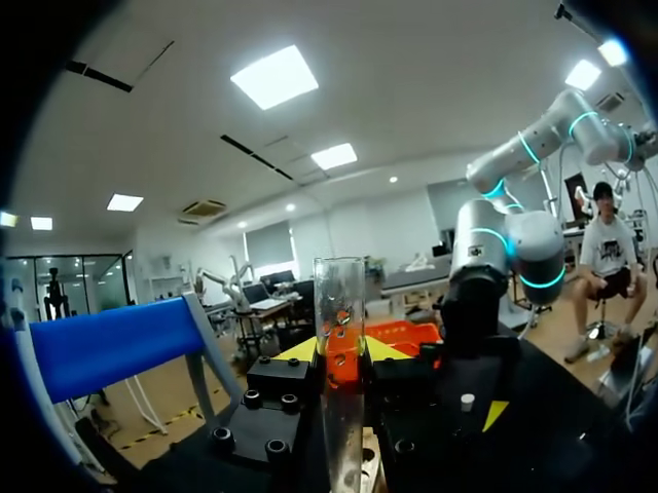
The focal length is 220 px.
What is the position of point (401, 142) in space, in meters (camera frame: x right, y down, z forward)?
(0.929, -1.752, 2.902)

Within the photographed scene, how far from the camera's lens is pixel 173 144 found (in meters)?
1.600

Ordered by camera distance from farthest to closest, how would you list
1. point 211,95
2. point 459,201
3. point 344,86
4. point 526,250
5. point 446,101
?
point 459,201
point 446,101
point 344,86
point 211,95
point 526,250

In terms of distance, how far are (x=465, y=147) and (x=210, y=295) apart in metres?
6.222

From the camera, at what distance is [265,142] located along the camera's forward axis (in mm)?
2258

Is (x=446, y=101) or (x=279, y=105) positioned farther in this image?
(x=446, y=101)

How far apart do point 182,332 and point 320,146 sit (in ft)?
9.734

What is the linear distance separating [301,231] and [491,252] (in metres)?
5.503

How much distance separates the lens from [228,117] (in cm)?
160.9

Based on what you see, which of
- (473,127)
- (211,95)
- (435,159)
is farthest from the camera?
(435,159)

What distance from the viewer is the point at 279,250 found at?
5712 millimetres

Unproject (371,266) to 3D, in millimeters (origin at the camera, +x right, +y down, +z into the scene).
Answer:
(580, 169, 4016)

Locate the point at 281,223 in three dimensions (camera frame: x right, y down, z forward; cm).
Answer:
(-158.9, -91.7, 569.8)

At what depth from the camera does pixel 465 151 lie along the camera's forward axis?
10.720 feet

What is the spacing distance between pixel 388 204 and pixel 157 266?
17.638 feet

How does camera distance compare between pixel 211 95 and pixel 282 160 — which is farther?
pixel 282 160

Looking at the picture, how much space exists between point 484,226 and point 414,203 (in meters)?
5.093

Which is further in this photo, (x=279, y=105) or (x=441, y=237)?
(x=441, y=237)

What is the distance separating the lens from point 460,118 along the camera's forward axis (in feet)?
7.317

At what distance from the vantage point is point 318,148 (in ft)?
8.979

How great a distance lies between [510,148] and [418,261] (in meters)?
2.419

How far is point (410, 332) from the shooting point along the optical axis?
0.530 metres

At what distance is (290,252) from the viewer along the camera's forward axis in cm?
564.3
